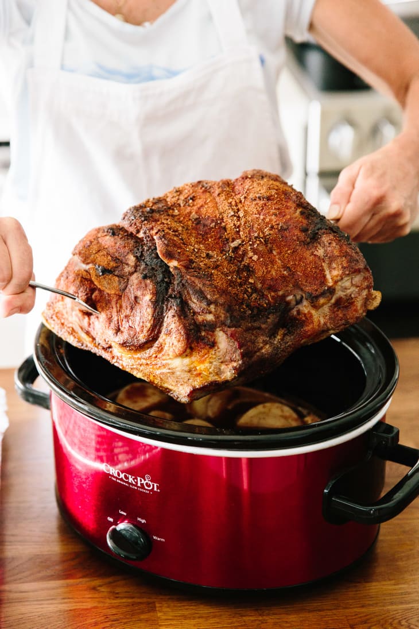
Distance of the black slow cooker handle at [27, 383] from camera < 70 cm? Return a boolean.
False
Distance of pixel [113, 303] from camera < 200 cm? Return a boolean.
True
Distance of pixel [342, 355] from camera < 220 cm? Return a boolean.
True
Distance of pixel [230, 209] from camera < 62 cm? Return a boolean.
False
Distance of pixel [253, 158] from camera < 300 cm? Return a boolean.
True
